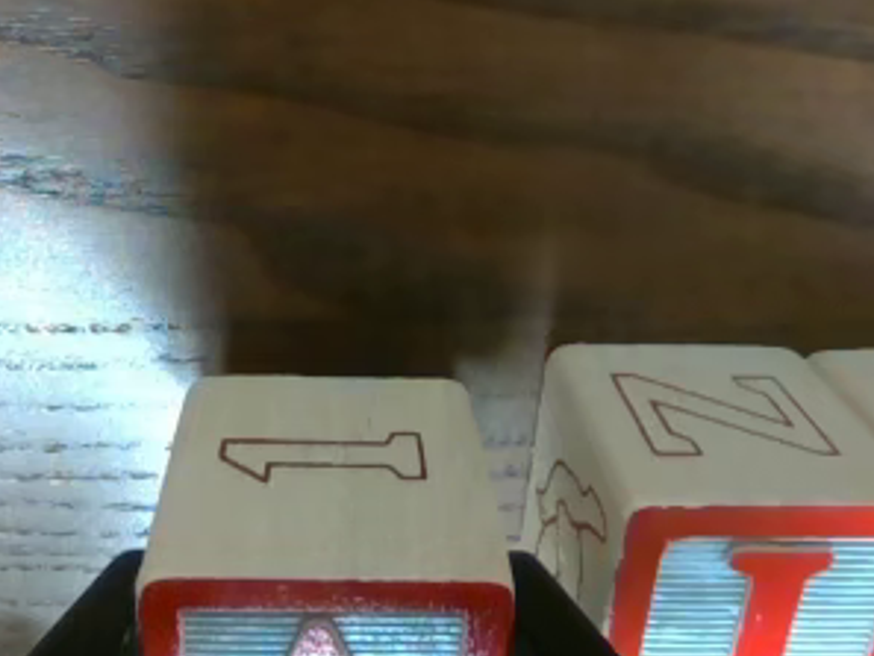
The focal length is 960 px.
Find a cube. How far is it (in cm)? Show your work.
Position in the image: (325, 575)
Opposite edges: (139, 585), (510, 585)
Span in pixels = 510 - 139 = 371 px
Physical span: about 2.9 cm
Depth = focal length * physical span / span in pixels = 960 * 2.9 / 371 = 7.5 cm
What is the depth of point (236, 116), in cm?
10.0
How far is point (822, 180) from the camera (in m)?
0.104
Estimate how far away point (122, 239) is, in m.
0.105
